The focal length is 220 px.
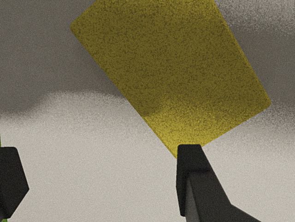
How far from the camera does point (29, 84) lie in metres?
0.160

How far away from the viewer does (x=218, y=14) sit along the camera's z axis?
0.389ft

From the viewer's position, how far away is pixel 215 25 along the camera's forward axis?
121mm

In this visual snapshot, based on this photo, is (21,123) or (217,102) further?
(21,123)

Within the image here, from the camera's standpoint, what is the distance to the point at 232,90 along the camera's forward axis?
0.441ft

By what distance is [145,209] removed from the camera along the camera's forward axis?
20.4 cm

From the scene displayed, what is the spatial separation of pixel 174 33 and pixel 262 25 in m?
0.064

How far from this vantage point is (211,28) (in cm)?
12.1

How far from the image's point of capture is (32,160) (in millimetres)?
186

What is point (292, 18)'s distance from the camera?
14.1 cm

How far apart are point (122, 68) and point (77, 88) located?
0.048m

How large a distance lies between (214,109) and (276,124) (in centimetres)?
6.5

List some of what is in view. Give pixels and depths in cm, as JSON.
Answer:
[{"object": "sponge", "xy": [173, 66], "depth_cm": 13.0}]

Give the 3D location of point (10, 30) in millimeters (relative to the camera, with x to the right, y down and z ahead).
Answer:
(-92, -54, 147)

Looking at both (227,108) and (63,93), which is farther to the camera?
(63,93)

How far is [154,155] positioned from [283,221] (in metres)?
0.142

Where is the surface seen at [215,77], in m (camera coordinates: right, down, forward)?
(0.041, -0.020, 0.132)
